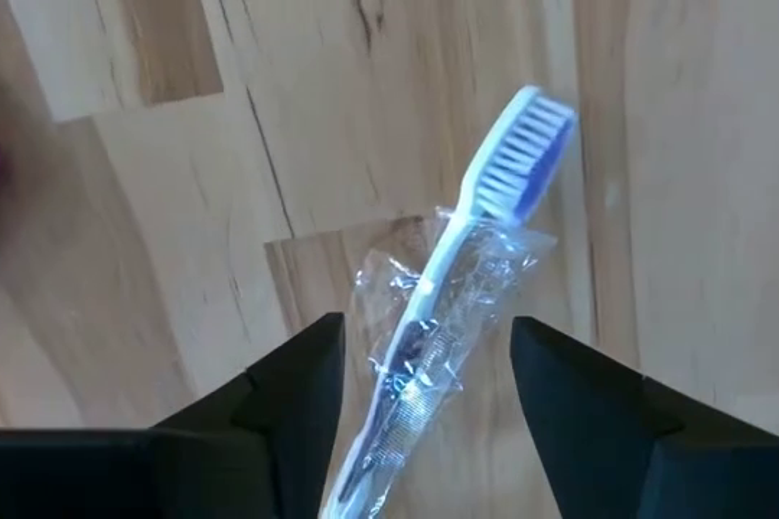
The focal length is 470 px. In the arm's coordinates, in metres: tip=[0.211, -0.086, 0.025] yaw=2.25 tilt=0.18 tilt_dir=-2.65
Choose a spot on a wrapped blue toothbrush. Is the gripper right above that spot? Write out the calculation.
Wrapped blue toothbrush: pixel (460, 274)
Where the gripper would land: (421, 317)
Offset right in the image ≈ 0.012 m
Offset up in the image ≈ 0.011 m
Image right, in the arm's axes = (cos(yaw), sin(yaw)) = (cos(2.25), sin(2.25)) = (-0.628, 0.778)
Image up, in the arm's axes = (-sin(yaw), cos(yaw)) = (-0.778, -0.628)
Move = offset right × image right + offset up × image up = 0.012 × (-0.628, 0.778) + 0.011 × (-0.778, -0.628) = (-0.016, 0.002) m
New position = tip + move = (0.211, -0.086) + (-0.016, 0.002) = (0.195, -0.084) m
Distance to move = √((-0.016)² + 0.002²) = 0.016 m
Lined up (within 0.02 m)? 0.016 < 0.02, so yes
